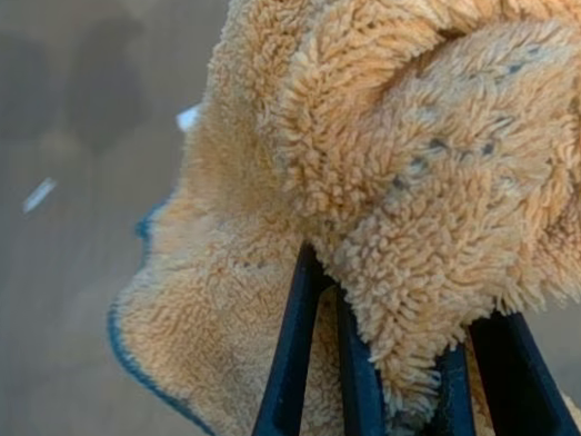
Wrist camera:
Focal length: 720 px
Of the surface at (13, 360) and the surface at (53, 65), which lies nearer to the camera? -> The surface at (53, 65) sits closer.
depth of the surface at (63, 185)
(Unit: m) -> Approximately 0.362 m.
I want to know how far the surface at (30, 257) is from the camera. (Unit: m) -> 0.377 m from the camera.
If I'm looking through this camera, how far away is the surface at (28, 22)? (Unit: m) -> Somewhere near 0.324 m.
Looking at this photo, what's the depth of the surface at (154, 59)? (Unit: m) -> It's about 0.342 m away.
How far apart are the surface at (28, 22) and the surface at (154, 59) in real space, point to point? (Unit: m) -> Around 0.056 m, point to point.
